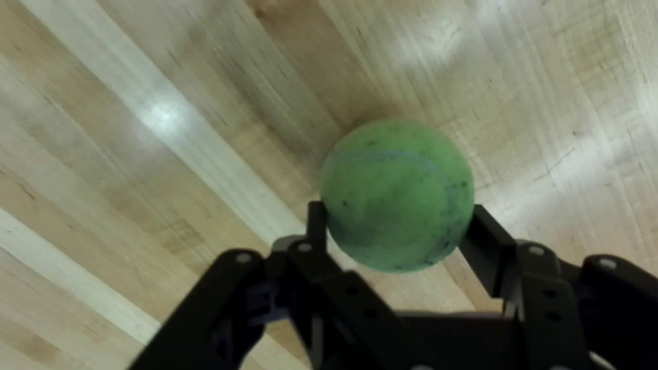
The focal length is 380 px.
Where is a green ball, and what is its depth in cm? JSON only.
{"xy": [396, 193], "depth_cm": 14.3}
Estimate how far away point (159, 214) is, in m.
0.217
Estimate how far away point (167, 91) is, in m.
0.184
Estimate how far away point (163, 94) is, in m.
0.184
